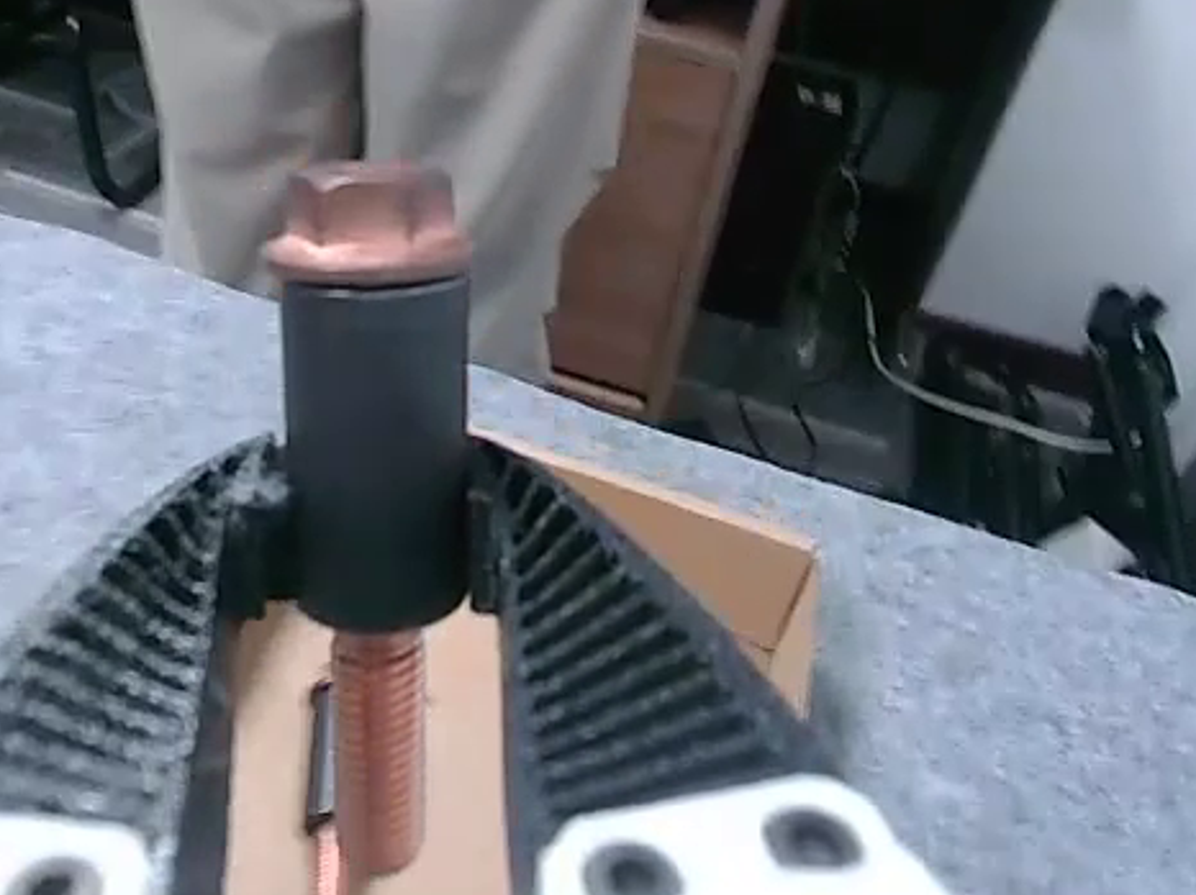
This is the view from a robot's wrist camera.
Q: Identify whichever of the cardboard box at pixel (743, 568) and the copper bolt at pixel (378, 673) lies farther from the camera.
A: the cardboard box
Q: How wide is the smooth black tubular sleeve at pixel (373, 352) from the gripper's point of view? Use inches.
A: approx. 0.8 in
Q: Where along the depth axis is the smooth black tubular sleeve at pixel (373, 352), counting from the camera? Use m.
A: approx. 0.115 m
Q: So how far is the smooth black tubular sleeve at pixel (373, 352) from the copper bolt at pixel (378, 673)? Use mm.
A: approx. 40 mm
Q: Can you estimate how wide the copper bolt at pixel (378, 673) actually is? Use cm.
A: approx. 1.0 cm
